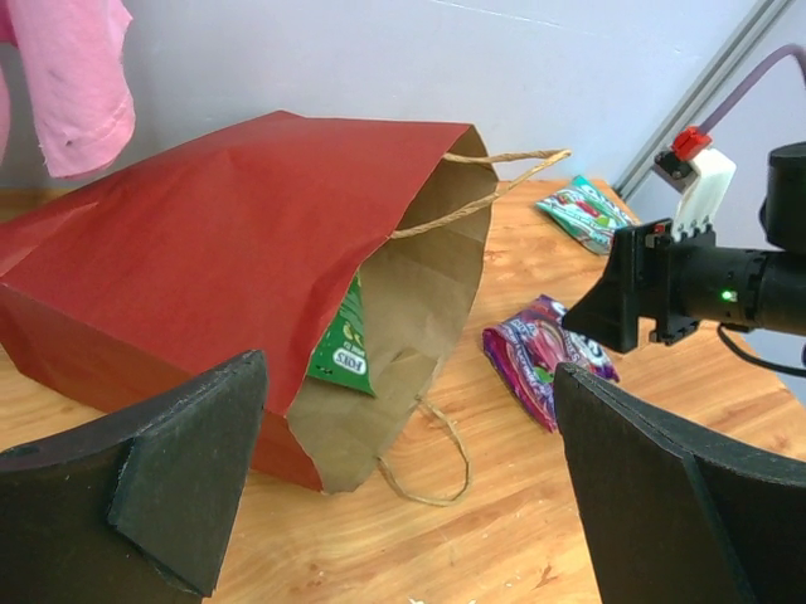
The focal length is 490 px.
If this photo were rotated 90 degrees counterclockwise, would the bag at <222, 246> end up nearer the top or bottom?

bottom

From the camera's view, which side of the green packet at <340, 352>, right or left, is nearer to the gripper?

right

